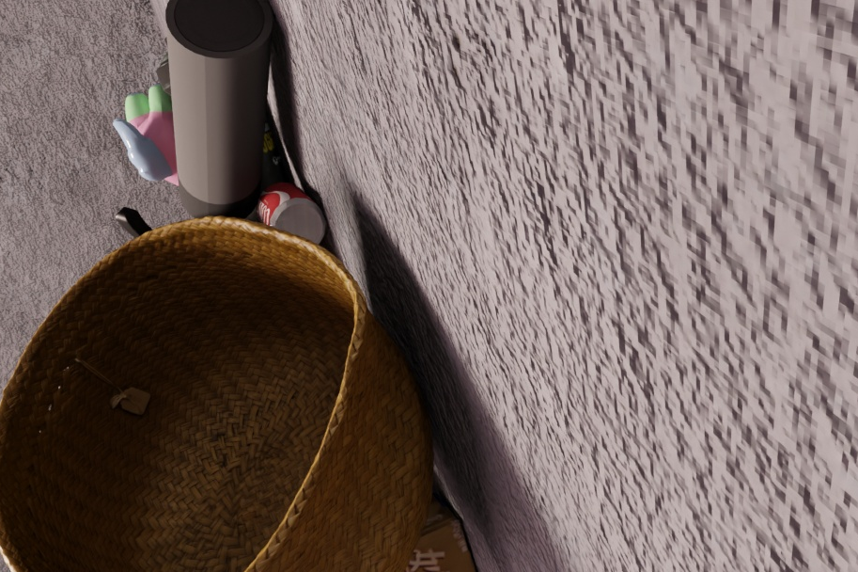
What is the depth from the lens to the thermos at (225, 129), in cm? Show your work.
Edges: (219, 27), (215, 216)
Physical size across the line of sight ~ 20.2 cm
Apparent size = sqrt((219 - 215)**2 + (216 - 27)**2) = 189 px
Focal length ~ 860 px
Distance = focal length * physical size / apparent size = 860 * 20.2 / 189 = 91.9 cm
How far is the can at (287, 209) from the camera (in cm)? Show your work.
Edges: (259, 199), (326, 225)
Physical size across the line of sight ~ 7.0 cm
Apparent size = sqrt((326 - 259)**2 + (225 - 199)**2) = 72 px
Distance = focal length * physical size / apparent size = 860 * 7.0 / 72 = 83.6 cm
